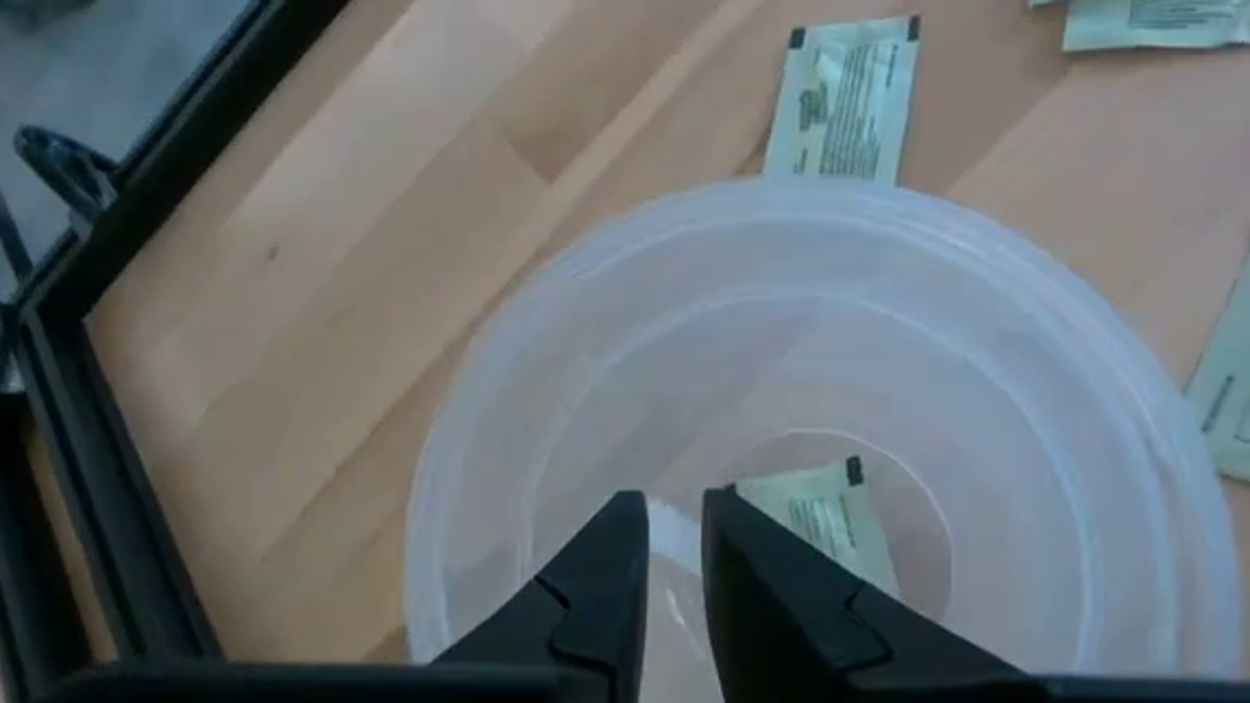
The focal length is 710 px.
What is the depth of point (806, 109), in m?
0.20
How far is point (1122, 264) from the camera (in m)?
0.16
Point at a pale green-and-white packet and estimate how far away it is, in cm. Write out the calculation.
Position in the image: (852, 62)
Endpoints: (783, 87), (908, 105)
Apparent size = √((908 - 783)² + (105 - 87)²) = 126 px
Physical size ≈ 3.5 cm
Depth = focal length × physical size / apparent size = 710 × 3.5 / 126 = 19.7 cm
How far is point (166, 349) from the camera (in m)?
0.29
